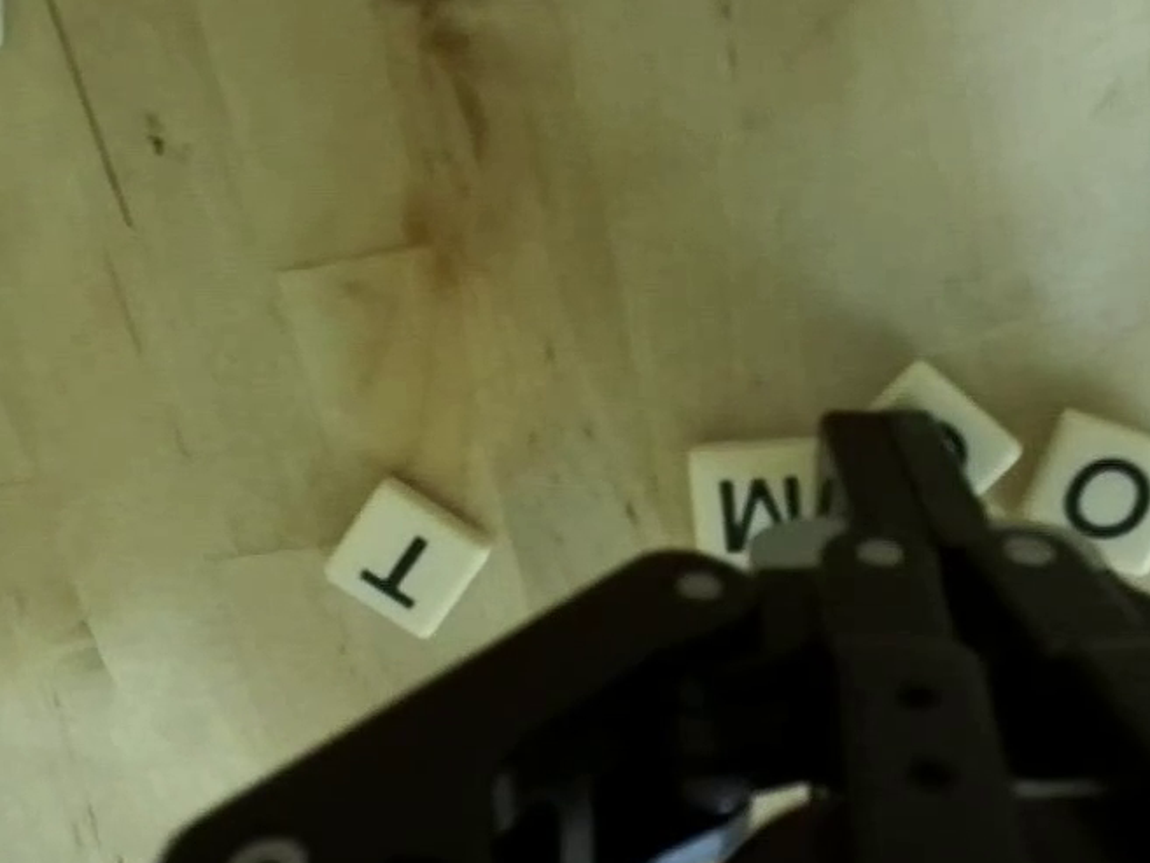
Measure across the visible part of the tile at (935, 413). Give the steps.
True size ≈ 2.0 cm
Edges: (893, 381), (1008, 470)
Size in pixels = √((1008 - 893)² + (470 - 381)²) = 145 px
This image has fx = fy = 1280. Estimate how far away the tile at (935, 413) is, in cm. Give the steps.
Distance from the camera = focal length × true size / size in pixels = 1280 × 2.0 / 145 = 17.7 cm
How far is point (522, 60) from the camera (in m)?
0.163
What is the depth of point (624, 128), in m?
0.165
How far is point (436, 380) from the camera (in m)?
0.179
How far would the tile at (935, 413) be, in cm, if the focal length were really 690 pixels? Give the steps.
Distance from the camera = focal length × true size / size in pixels = 690 × 2.0 / 145 = 9.5 cm
